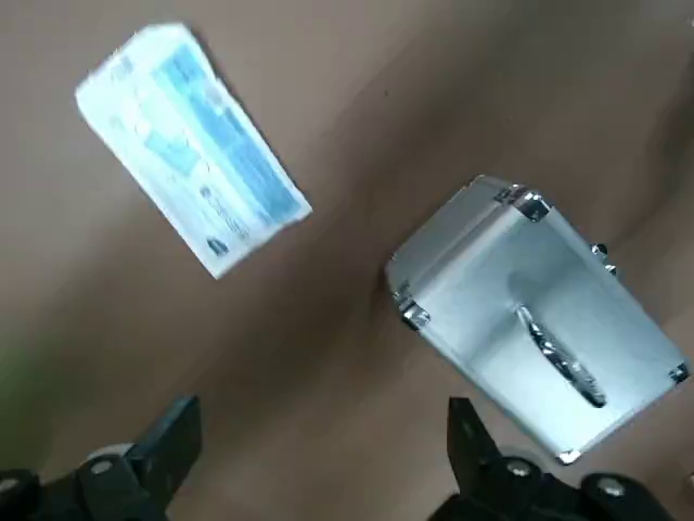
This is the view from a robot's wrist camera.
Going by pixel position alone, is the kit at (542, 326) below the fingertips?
No.

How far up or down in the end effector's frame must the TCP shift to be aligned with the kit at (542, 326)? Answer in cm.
2.9 cm down.

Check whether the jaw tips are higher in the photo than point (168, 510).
Yes.

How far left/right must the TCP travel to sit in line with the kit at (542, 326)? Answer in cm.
17.6 cm right.

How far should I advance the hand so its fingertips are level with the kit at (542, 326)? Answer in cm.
About 21.6 cm.

